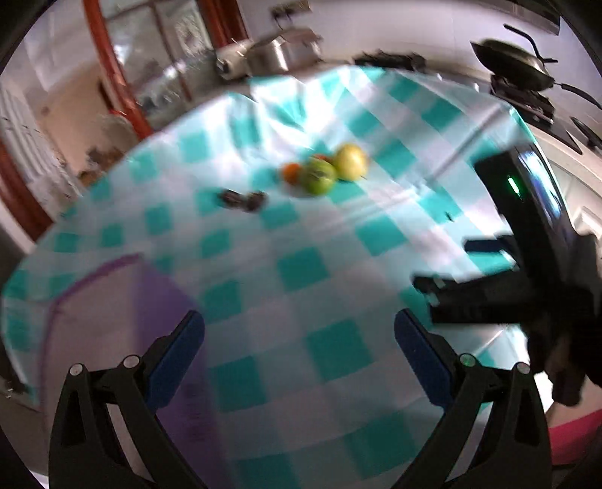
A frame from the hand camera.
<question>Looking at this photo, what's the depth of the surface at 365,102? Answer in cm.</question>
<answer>39 centimeters</answer>
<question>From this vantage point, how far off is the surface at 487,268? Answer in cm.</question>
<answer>22 centimeters</answer>
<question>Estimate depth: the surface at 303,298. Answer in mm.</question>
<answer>259 millimeters</answer>
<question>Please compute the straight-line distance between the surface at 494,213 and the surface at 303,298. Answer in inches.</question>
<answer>12 inches</answer>
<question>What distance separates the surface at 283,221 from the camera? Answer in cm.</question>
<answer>35 centimeters</answer>
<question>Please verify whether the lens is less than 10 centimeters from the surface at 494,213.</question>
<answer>no</answer>
